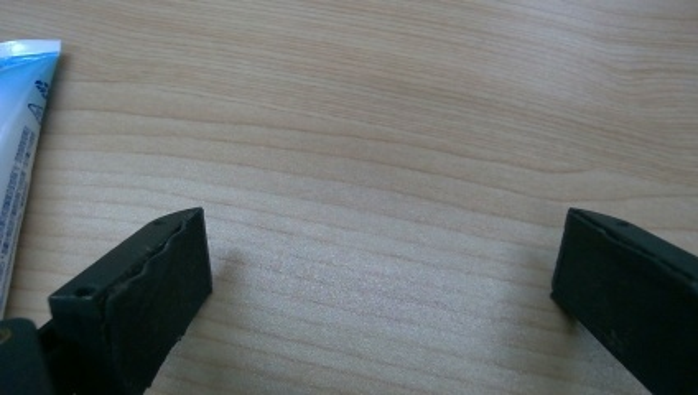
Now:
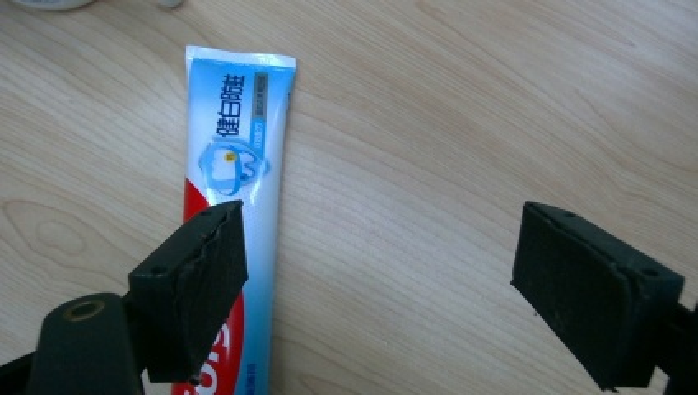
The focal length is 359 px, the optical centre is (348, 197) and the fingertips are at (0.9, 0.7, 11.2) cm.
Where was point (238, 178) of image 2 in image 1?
out of view
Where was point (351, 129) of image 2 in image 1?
[159, 108]
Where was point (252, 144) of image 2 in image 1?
out of view
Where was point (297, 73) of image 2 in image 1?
[64, 59]
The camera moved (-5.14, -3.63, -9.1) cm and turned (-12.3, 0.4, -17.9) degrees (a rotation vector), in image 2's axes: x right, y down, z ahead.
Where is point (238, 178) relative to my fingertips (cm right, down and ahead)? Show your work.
Match in image 1: out of view, so can't triangulate
Estimated depth ≈ 16.3 cm
Right of the camera = (x - centre x) * depth / focal length = (238 - 348) * 16.3 / 359 = -5.0 cm
Down from the camera = (y - centre y) * depth / focal length = (178 - 197) * 16.3 / 359 = -0.9 cm
From the fingertips = (right, down, depth) - fingertips = (-5.0, -0.9, 16.3) - (0.9, 0.7, 11.2) = (-5.9, -1.6, 5.1) cm
Would the fingertips close on that exact spot? no
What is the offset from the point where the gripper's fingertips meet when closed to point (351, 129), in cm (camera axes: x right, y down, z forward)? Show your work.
Match in image 1: (159, 108)
Lens distortion: small
With the camera's turn undone = (159, 108) rotated by (12.3, -0.4, 17.9) degrees = (190, -42)
Shift in y = -42 - 129 = -171 px
Pixels from centre = -42 - 197 = -239 px
Depth = (focal length * move down - pixels from centre * move ahead) / shift = (359 * (-3.63) - (-239) * (-9.1)) / (-171) = (-1303.17 - 2174.9) / (-171) = -3478.07 / (-171) = 20.3 cm
Right of the camera = (x - centre x) * depth / focal length = (351 - 348) * 20.3 / 359 = 0.2 cm
Down from the camera = (y - centre y) * depth / focal length = (129 - 197) * 20.3 / 359 = -3.8 cm
From the fingertips = (right, down, depth) - fingertips = (0.2, -3.8, 20.3) - (0.9, 0.7, 11.2) = (-0.7, -4.5, 9.1) cm
Would the fingertips close on that exact spot? no
